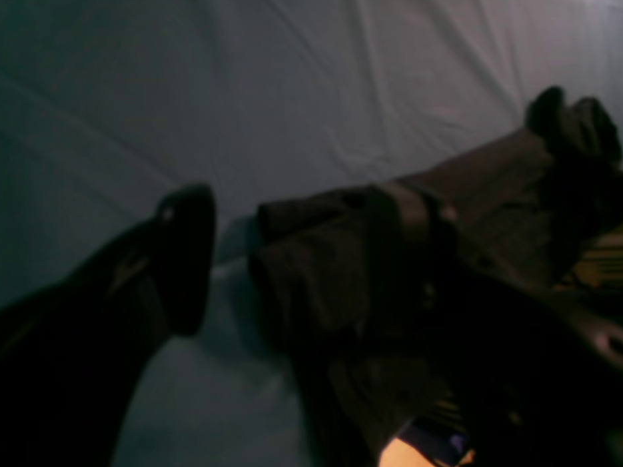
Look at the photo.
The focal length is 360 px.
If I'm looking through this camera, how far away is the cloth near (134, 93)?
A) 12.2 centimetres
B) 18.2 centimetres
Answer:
B) 18.2 centimetres
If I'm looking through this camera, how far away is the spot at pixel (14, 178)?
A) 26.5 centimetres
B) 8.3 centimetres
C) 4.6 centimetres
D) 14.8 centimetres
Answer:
D) 14.8 centimetres
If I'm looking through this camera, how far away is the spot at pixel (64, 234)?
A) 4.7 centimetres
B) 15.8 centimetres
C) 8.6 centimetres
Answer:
B) 15.8 centimetres
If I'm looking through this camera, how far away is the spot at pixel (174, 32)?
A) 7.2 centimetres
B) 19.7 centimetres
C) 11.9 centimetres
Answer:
B) 19.7 centimetres
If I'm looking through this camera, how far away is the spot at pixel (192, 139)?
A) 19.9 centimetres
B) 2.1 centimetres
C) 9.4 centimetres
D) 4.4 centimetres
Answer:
A) 19.9 centimetres
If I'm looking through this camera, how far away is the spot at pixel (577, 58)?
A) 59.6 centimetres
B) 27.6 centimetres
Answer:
A) 59.6 centimetres
